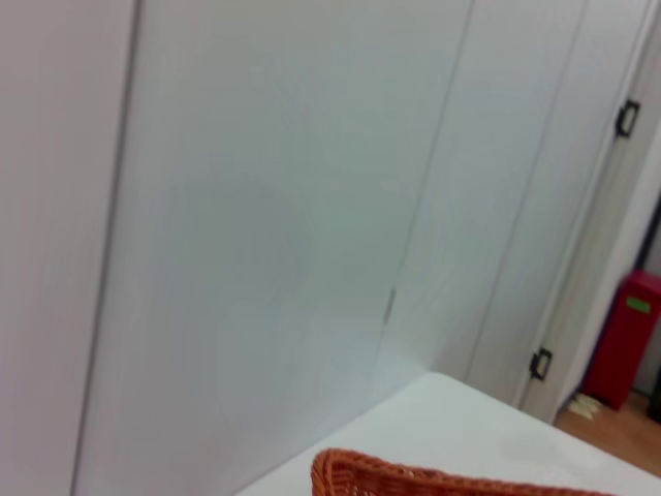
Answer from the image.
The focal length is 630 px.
**Say the depth of the white panelled wall at (289, 227). I need it in mm.**
508 mm from the camera.

**Farther one, the spot at pixel (610, 44) or the spot at pixel (218, 152)?**
Farther: the spot at pixel (610, 44)

**Of the two, the spot at pixel (37, 311) and the spot at pixel (201, 320), which one is farther back?**
The spot at pixel (201, 320) is the more distant one.

**How far away from the viewer does the spot at pixel (135, 267) sit, in mm?**
About 388 mm.

**How far into the scene is the spot at pixel (162, 431), counting from the camera, in mm?**
468 mm from the camera.

**how far away is the spot at pixel (243, 195) from the camera in this shot
I need it in mm.**
The camera is 447 mm from the spot at pixel (243, 195).

**What's the length of the vector from the spot at pixel (162, 431) to the white panelled wall at (289, 227), in mm?**
They're about 182 mm apart.

